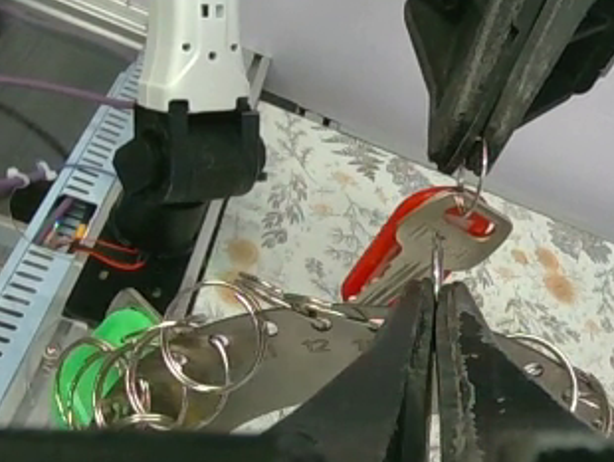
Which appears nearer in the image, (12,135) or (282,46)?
(12,135)

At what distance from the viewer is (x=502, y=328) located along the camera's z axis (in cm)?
72.6

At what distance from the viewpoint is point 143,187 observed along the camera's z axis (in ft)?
1.842

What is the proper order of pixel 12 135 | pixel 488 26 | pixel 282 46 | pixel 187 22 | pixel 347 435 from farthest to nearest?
pixel 282 46 > pixel 12 135 > pixel 187 22 > pixel 488 26 > pixel 347 435

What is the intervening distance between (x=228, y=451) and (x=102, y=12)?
0.838m

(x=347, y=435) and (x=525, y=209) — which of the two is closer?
(x=347, y=435)

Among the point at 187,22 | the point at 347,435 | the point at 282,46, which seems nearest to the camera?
the point at 347,435

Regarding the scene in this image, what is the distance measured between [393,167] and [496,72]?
2.216 feet

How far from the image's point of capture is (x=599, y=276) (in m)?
0.834

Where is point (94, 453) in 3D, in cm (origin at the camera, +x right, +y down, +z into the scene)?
(-0.9, 1.0, 3.7)

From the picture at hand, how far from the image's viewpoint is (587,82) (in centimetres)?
21.7

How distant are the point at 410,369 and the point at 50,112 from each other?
690 mm

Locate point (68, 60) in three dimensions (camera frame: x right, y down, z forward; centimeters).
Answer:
(-22.9, -16.7, 79.8)

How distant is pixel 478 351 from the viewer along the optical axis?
104 mm

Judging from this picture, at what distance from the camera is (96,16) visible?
0.813m

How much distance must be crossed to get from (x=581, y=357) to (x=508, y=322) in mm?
84

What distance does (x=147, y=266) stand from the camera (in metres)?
0.622

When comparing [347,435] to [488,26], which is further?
[488,26]

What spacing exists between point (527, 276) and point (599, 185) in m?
0.212

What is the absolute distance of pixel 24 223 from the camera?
631 millimetres

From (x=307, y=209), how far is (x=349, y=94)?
20.6 centimetres

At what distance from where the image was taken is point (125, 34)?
0.818 m

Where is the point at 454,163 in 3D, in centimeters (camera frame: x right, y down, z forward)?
(3.1, -1.4, 15.9)
